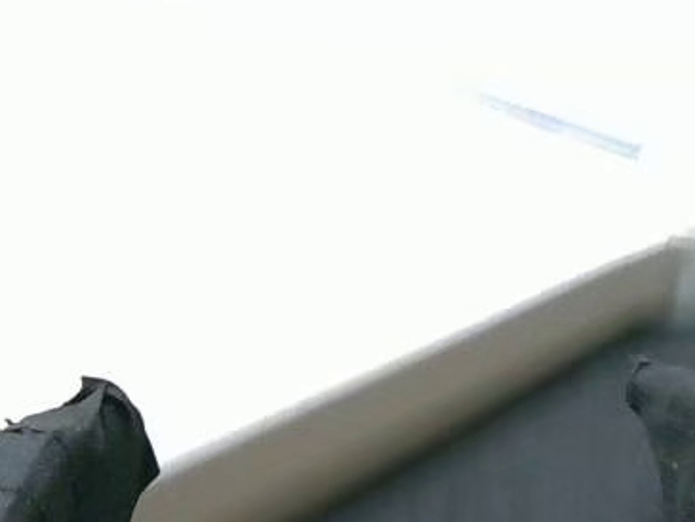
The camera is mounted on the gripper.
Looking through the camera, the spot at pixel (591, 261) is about 26 cm away.
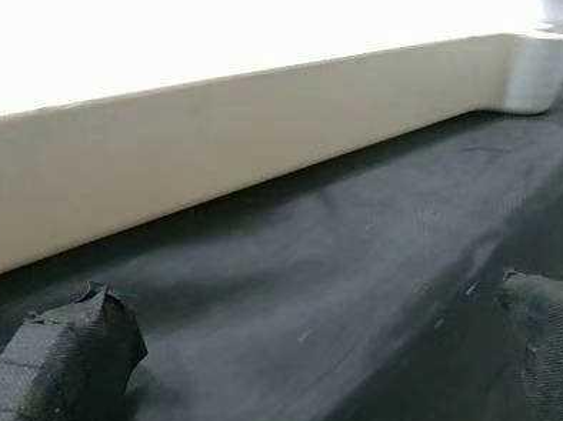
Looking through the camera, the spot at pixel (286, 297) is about 14 cm away.
